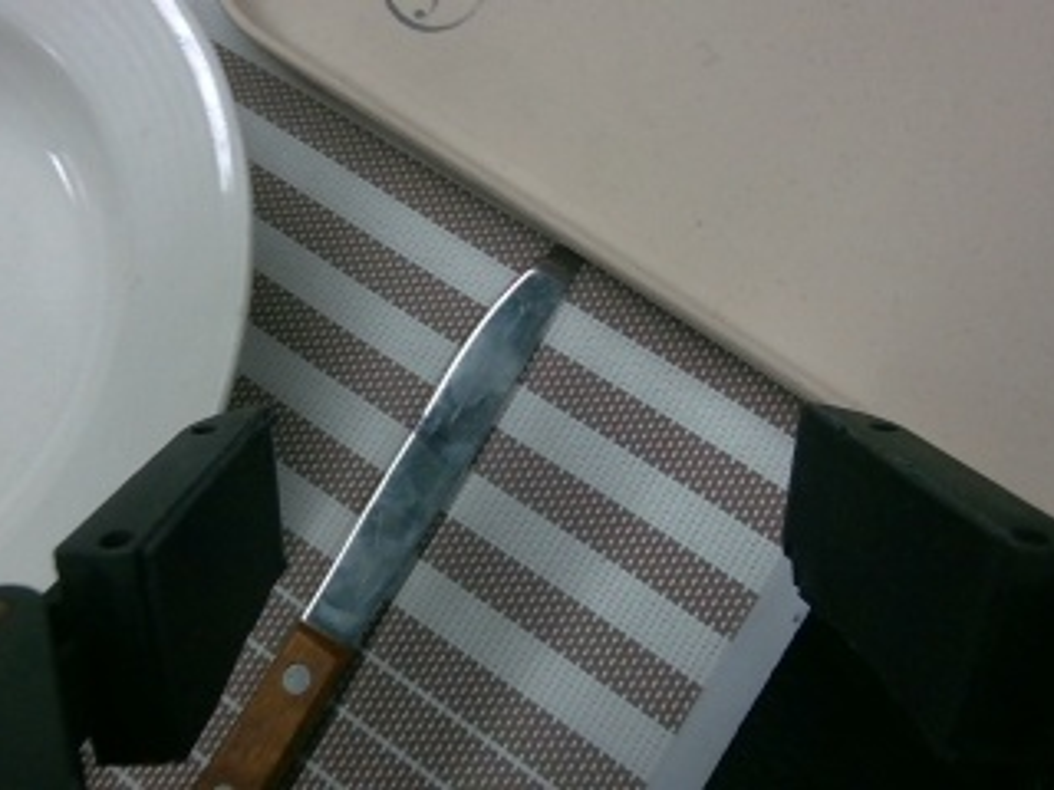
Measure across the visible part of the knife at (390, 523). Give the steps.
True span ≈ 1.5 cm
Endpoints: (368, 510), (424, 544)
Span in the image = √((424 − 368)² + (544 − 510)²) = 66 px
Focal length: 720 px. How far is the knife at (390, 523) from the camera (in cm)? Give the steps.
Depth = focal length × true span ÷ span in the image = 720 × 1.5 ÷ 66 = 16.4 cm
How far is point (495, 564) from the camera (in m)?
0.159
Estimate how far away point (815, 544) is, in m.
0.096
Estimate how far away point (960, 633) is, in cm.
7.1
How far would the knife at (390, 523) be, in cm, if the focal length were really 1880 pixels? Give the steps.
Depth = focal length × true span ÷ span in the image = 1880 × 1.5 ÷ 66 = 42.7 cm
